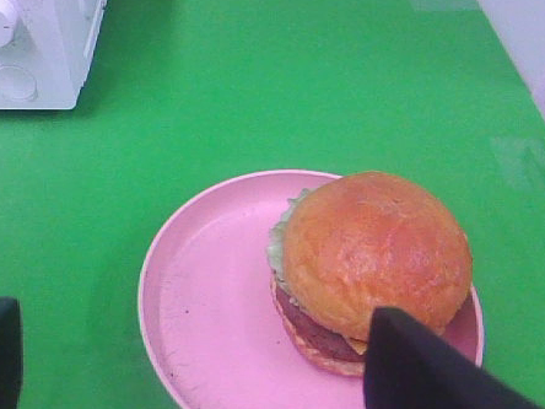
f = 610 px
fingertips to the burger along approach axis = 175 millimetres
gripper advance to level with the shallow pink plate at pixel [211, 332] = 225 millimetres
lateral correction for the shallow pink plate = 12 millimetres to the right
